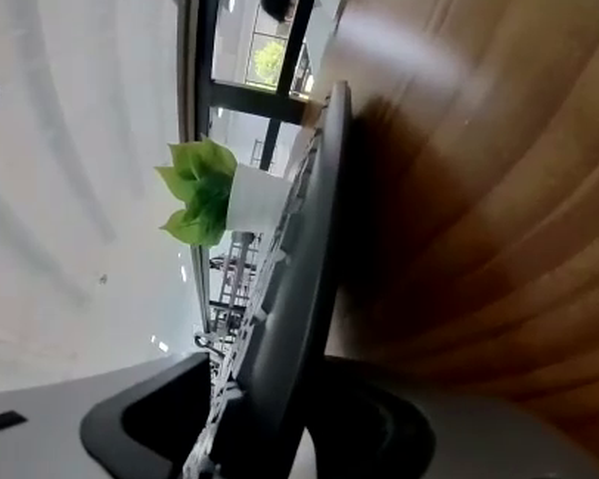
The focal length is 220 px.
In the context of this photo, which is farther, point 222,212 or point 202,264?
point 202,264

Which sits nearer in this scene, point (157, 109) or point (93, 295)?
point (93, 295)

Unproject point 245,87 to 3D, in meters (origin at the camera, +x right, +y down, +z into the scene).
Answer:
(-0.108, -0.343, 0.436)

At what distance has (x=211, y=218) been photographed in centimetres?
28.4

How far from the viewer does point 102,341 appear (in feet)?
9.669

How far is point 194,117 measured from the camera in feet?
1.495

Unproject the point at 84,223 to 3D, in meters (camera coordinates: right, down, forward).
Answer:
(-3.448, -0.304, 2.595)

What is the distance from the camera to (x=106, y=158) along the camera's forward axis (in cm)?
286.7

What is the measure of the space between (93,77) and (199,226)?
4150mm

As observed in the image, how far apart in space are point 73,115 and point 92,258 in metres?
2.402

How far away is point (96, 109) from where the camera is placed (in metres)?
2.313

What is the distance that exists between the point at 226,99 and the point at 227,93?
0.049 ft

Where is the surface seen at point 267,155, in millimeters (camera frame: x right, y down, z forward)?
(-81, -231, 585)

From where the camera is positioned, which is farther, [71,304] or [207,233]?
[71,304]

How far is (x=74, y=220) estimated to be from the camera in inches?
92.55

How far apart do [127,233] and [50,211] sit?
189.0 centimetres

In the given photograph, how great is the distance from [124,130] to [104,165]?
33.43 inches

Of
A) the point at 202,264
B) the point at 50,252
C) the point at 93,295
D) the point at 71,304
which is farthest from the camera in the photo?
the point at 93,295

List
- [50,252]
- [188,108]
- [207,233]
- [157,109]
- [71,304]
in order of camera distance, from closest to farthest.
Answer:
[207,233] → [188,108] → [50,252] → [71,304] → [157,109]

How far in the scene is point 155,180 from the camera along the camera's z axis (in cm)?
453.3

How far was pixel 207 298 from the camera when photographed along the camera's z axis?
4.470 feet

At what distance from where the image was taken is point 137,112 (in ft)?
10.962

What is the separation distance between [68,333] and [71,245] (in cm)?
153.8
